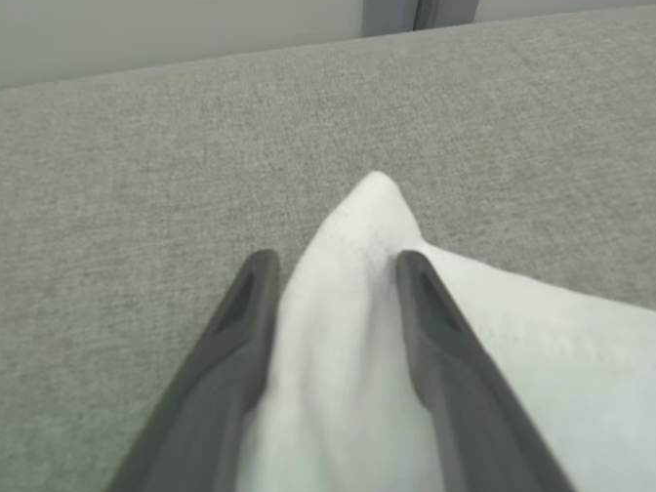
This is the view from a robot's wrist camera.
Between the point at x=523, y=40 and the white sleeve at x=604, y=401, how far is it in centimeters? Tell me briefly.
They're about 11.9 centimeters apart.
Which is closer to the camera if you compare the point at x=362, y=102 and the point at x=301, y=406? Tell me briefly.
Closer: the point at x=301, y=406
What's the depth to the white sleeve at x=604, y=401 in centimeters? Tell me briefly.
Depth: 9.2 centimeters.
